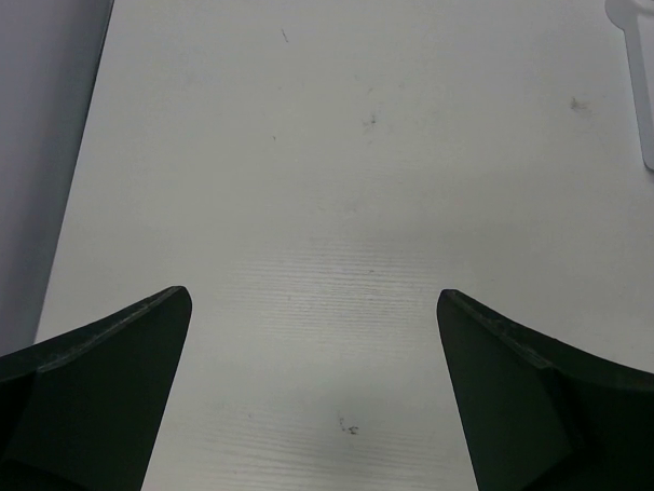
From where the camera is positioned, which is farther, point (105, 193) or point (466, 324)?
point (105, 193)

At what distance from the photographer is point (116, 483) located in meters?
0.10

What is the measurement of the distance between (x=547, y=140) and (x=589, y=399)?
0.38 m

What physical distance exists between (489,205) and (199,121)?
287 millimetres

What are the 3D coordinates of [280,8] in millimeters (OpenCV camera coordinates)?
(-49, -250, 442)

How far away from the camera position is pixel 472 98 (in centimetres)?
40.1

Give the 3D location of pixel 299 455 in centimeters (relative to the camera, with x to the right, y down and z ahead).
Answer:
(-2.2, 16.8, 33.4)

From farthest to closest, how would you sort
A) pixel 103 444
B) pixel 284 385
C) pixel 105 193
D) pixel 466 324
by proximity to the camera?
pixel 105 193
pixel 284 385
pixel 466 324
pixel 103 444

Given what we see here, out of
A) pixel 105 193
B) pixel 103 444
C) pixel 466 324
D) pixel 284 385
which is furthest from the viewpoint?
pixel 105 193

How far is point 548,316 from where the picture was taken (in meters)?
0.35

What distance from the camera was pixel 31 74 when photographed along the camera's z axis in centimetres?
39.5

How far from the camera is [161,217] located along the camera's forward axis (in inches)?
15.46

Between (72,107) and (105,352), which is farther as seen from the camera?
(72,107)

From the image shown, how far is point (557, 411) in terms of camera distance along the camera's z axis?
72 mm

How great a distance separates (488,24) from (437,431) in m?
0.39

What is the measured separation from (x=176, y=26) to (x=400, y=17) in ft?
0.78

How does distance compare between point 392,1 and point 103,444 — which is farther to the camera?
point 392,1

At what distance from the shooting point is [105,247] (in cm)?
38.9

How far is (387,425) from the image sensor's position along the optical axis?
33.5 cm

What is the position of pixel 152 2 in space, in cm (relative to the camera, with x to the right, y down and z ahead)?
(-18.9, -26.4, 45.6)

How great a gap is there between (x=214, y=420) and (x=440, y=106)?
0.35 metres

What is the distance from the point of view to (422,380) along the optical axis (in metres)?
0.34

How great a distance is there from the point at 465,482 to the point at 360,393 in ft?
0.34
